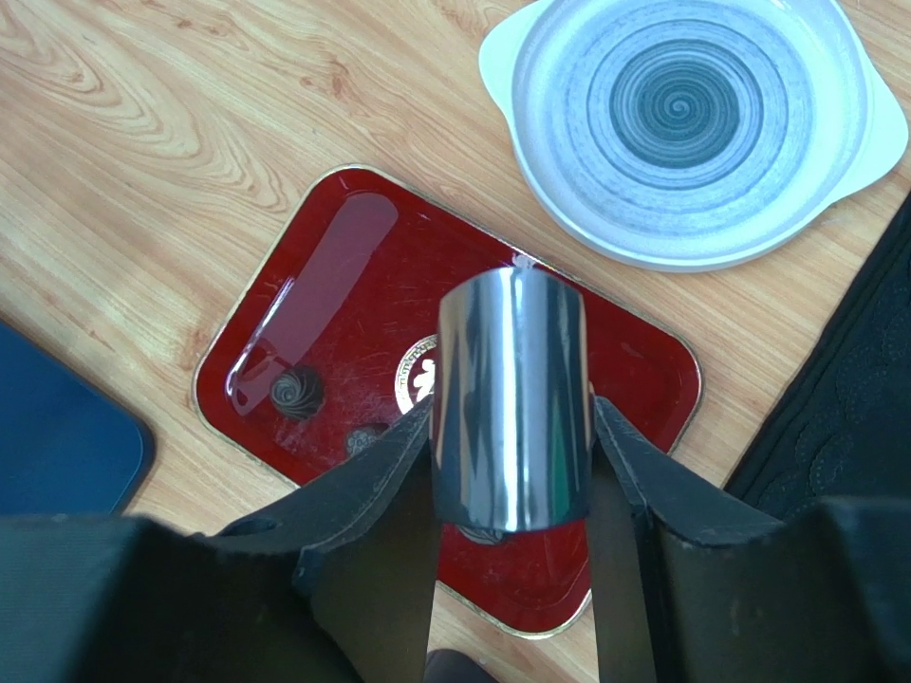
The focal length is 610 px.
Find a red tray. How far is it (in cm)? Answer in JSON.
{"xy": [332, 319], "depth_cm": 34.5}
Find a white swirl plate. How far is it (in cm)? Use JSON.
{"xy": [703, 112], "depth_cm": 33.3}
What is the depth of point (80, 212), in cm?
37.7
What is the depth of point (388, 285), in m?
0.34
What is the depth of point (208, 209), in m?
0.37
